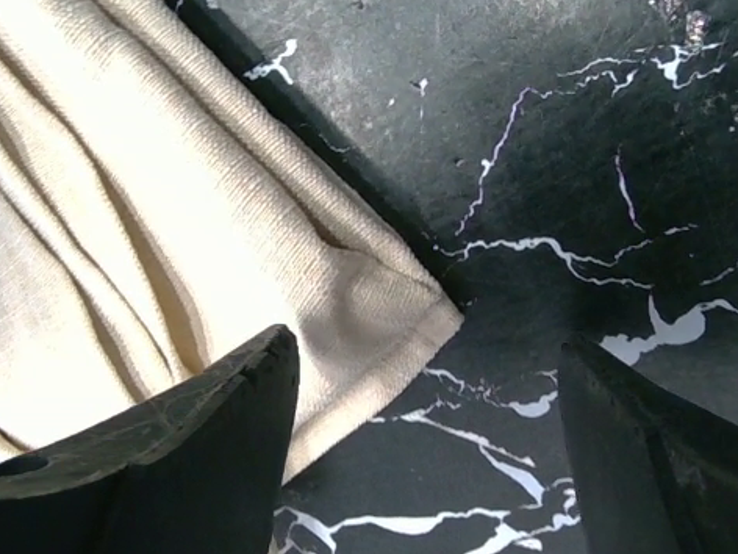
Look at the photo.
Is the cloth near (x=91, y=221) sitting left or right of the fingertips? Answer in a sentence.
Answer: The answer is left.
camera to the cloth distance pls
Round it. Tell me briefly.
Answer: Roughly 7 inches.
